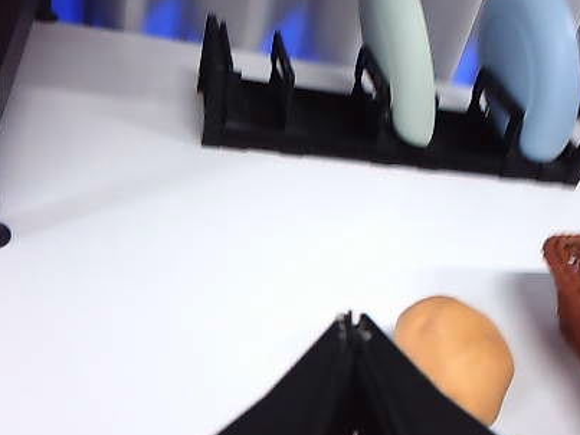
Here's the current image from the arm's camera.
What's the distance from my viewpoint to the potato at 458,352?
35.7 cm
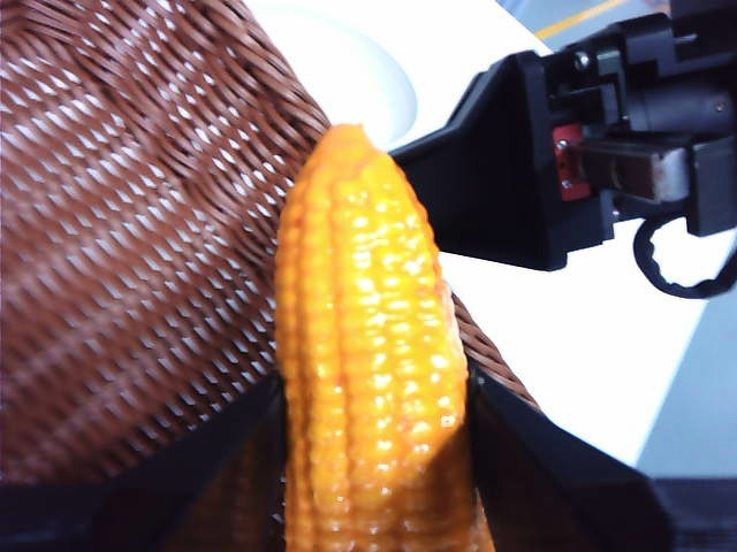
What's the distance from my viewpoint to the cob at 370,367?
11.4 cm
